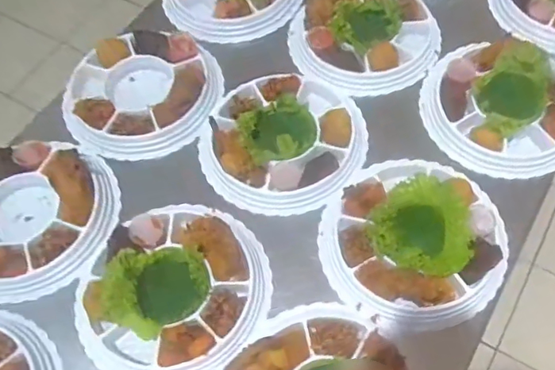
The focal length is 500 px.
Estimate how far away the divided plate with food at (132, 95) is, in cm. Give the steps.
Edge pixels: (63, 94), (223, 94)
Actual size ≈ 23.1 cm
Apparent size = 223 - 63 = 160 px
Distance = focal length * actual size / apparent size = 500 * 23.1 / 160 = 72.2 cm
